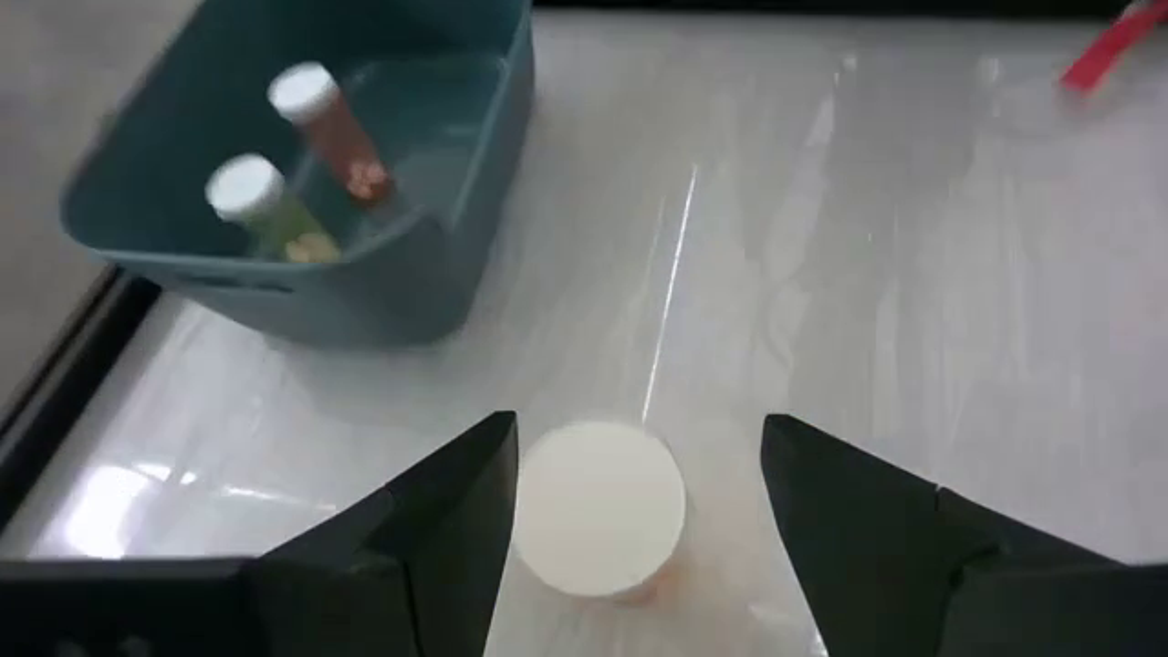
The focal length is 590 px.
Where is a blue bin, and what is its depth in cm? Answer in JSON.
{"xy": [427, 57], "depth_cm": 32.8}
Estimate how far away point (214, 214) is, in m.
0.26
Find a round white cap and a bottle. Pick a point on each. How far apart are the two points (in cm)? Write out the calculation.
Round white cap: pixel (603, 486), depth ≈ 14.7 cm
Bottle: pixel (305, 97), depth ≈ 23.9 cm
Difference in the image plane ≈ 17.9 cm
Depth difference = 23.9 - 14.7 = 9.2 cm
Total distance = sqrt(difference in the image plane^2 + depth difference^2) = sqrt(17.9^2 + 9.2^2) = 20.1 cm
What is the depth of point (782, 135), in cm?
27.6
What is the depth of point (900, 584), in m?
0.07
